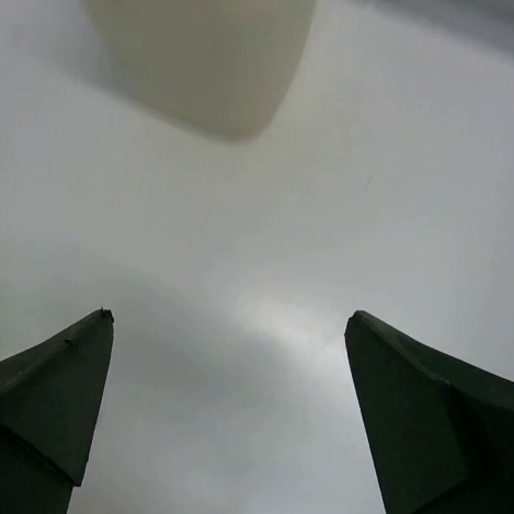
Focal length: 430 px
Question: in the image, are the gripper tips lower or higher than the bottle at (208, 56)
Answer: lower

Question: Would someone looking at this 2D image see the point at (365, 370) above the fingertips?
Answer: no

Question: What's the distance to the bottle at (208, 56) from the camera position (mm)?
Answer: 336 mm

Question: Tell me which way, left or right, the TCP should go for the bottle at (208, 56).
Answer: left

